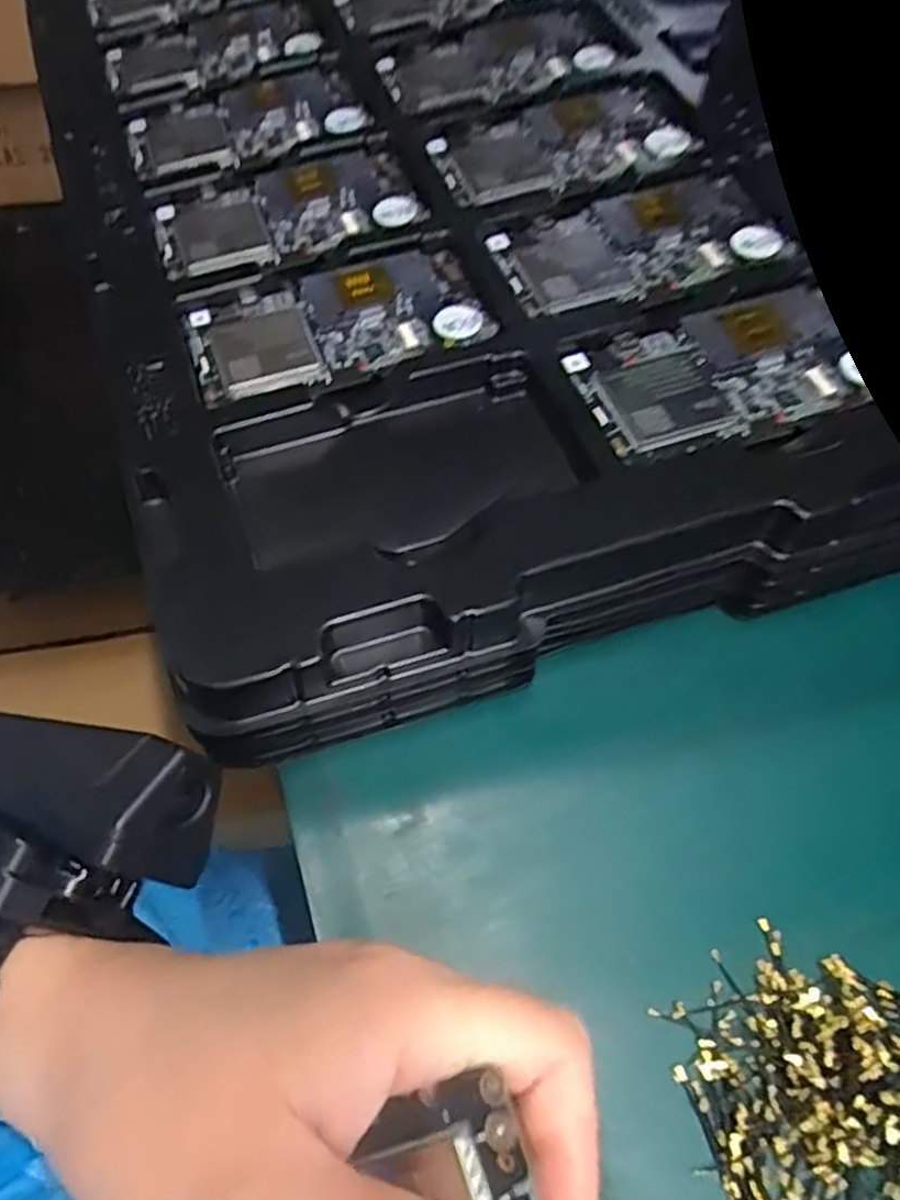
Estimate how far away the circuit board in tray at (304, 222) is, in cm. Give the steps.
Opposite edges: (161, 252), (407, 187)
Physical span: about 12.5 cm
Apparent span = sqrt((407 - 161)^2 + (252 - 187)^2) = 254 px
Focal length: about 790 px
Distance = focal length * physical span / apparent span = 790 * 12.5 / 254 = 38.9 cm
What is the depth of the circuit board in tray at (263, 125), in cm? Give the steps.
Opposite edges: (133, 159), (351, 94)
Physical span: about 12.4 cm
Apparent span = sqrt((351 - 133)^2 + (159 - 94)^2) = 227 px
Distance = focal length * physical span / apparent span = 790 * 12.4 / 227 = 43.2 cm
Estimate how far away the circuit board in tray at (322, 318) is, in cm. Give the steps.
Opposite edges: (193, 363), (480, 302)
Physical span: about 12.8 cm
Apparent span = sqrt((480 - 193)^2 + (363 - 302)^2) = 293 px
Distance = focal length * physical span / apparent span = 790 * 12.8 / 293 = 34.5 cm
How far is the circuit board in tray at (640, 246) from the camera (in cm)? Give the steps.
Opposite edges: (518, 301), (771, 225)
Physical span: about 12.0 cm
Apparent span = sqrt((771 - 518)^2 + (301 - 225)^2) = 264 px
Distance = focal length * physical span / apparent span = 790 * 12.0 / 264 = 35.9 cm
